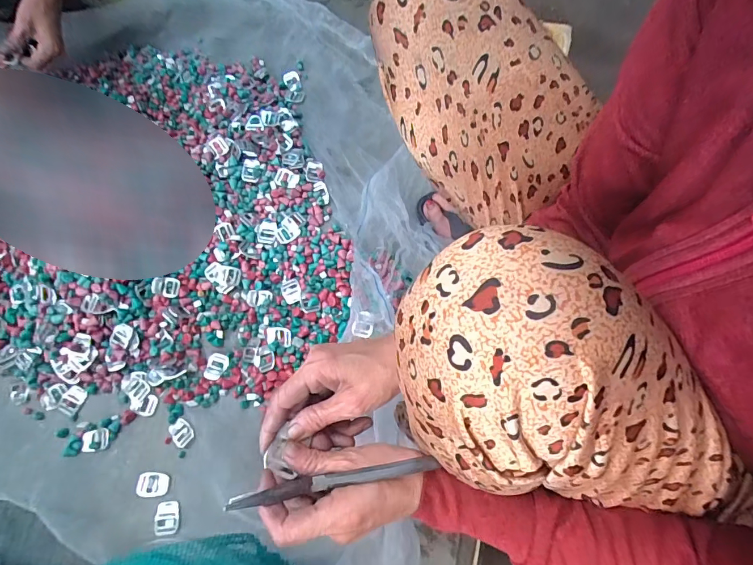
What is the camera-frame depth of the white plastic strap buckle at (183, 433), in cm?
57.3
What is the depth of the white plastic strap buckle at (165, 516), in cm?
53.9
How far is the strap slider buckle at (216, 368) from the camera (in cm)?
60.6
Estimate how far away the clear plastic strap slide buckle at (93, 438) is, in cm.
57.5
